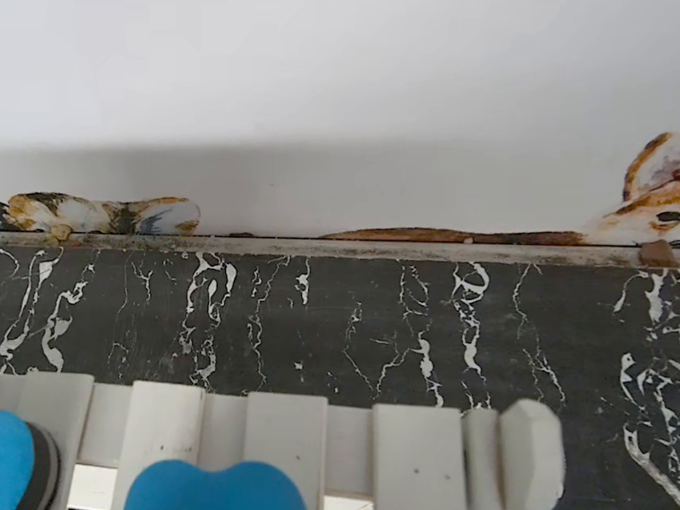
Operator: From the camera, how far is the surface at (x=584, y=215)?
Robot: 500 millimeters.
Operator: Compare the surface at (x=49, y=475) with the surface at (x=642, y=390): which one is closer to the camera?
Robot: The surface at (x=49, y=475).
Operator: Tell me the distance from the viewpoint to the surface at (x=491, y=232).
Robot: 518 millimeters.
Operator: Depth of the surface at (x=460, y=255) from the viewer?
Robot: 496 millimeters.
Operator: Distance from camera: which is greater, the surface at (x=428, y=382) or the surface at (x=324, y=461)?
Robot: The surface at (x=428, y=382).
